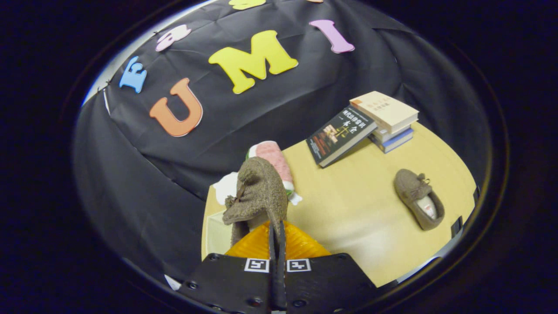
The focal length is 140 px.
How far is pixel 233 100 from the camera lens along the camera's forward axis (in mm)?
612

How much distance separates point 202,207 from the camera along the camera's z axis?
906 millimetres

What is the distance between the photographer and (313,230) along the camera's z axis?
1.163 feet

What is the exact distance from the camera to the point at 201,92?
0.552 metres

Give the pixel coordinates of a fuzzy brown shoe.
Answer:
(257, 192)

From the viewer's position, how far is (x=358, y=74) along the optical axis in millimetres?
580

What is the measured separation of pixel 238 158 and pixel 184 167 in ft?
1.322

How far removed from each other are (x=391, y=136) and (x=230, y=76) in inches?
29.42

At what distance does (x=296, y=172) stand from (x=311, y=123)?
1.168ft

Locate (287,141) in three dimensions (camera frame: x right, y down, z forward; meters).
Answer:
(0.027, -0.118, 0.800)

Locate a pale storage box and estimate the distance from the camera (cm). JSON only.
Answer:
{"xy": [218, 233], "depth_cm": 33.1}

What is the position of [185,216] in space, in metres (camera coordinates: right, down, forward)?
(-0.697, 0.466, 0.744)

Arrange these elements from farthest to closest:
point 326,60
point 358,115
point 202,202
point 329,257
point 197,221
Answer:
point 202,202, point 197,221, point 326,60, point 358,115, point 329,257

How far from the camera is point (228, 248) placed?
31.6 cm

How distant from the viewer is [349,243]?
27.1 cm

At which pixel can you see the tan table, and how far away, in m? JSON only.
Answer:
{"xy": [357, 205], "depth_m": 0.344}

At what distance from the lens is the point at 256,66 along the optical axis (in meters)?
0.519

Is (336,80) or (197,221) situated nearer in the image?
(336,80)

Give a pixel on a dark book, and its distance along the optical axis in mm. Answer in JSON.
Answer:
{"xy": [341, 135], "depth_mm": 481}

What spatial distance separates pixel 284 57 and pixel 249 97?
300mm

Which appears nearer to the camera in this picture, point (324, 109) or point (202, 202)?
point (324, 109)
